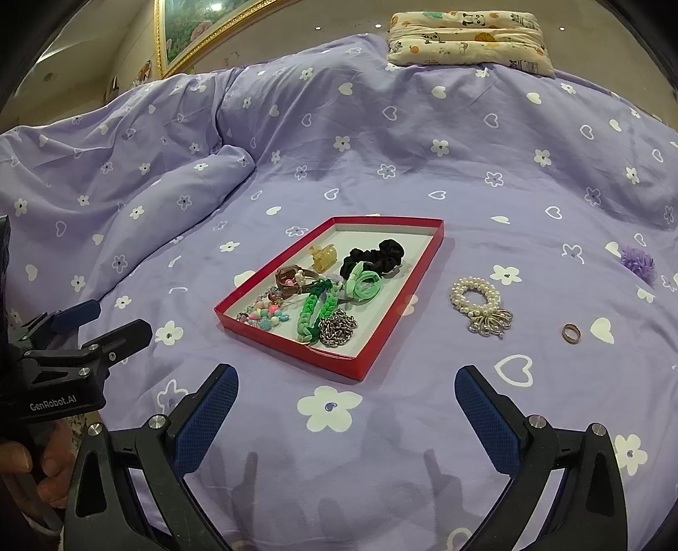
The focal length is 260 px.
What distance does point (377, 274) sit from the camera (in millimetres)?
317

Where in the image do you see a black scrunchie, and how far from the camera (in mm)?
(375, 254), 347 mm

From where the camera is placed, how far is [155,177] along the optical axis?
0.623 m

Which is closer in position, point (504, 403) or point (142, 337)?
point (504, 403)

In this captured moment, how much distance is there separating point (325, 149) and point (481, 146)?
15.00 inches

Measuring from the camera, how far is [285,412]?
0.549ft

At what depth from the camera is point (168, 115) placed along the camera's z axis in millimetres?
612

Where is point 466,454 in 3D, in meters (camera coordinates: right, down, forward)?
(0.074, 0.099, 0.123)

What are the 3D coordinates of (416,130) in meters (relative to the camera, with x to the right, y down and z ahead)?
(0.165, -0.368, 0.499)

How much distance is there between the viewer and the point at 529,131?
1.269 ft

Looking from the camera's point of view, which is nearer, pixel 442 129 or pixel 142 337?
pixel 142 337

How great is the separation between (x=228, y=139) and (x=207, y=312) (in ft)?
2.499

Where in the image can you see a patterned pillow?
(465, 37)

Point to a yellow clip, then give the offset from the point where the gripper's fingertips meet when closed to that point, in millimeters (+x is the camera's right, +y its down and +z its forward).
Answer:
[323, 257], offset (-30, -85, 237)

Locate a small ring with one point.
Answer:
(570, 333)

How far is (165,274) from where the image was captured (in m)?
0.441

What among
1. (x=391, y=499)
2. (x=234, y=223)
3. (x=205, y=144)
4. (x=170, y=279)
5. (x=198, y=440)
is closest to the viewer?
(x=198, y=440)

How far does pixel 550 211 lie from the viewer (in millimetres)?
369

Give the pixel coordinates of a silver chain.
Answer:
[337,332]

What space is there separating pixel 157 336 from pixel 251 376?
18.1cm

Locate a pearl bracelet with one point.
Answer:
(479,301)

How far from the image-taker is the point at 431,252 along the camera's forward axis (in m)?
0.328

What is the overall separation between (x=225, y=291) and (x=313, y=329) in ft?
0.611
